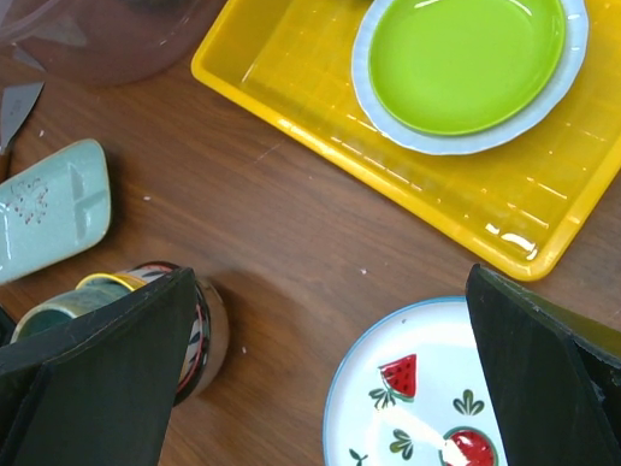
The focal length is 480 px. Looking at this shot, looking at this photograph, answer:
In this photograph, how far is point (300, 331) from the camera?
0.43 m

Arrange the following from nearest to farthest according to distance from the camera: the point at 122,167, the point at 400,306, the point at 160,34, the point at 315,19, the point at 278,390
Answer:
1. the point at 400,306
2. the point at 278,390
3. the point at 315,19
4. the point at 160,34
5. the point at 122,167

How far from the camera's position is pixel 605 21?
35.1 cm

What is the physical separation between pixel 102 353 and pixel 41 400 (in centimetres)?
1.9

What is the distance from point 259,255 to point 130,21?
10.73 inches

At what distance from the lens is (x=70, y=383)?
82 millimetres

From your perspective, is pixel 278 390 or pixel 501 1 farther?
pixel 278 390

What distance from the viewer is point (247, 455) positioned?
0.44 metres

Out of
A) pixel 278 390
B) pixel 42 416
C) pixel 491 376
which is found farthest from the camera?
pixel 278 390

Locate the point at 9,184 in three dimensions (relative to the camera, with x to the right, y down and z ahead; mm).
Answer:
(-391, -63, 627)

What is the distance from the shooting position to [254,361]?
0.45 m

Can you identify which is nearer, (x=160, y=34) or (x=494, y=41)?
(x=494, y=41)

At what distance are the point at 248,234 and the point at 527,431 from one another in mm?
390

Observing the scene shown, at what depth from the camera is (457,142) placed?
13.84 inches

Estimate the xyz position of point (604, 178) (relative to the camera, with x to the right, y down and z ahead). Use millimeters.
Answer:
(184, -34, 284)

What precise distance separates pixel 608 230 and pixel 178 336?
1.058 ft

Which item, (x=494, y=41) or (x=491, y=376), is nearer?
(x=491, y=376)

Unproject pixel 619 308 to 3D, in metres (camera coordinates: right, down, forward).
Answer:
(0.218, 0.054, 0.322)

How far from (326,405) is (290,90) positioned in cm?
29.7

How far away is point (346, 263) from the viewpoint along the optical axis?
422mm

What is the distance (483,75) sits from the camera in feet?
1.17

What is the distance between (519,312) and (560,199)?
284mm

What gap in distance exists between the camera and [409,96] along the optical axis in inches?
14.97
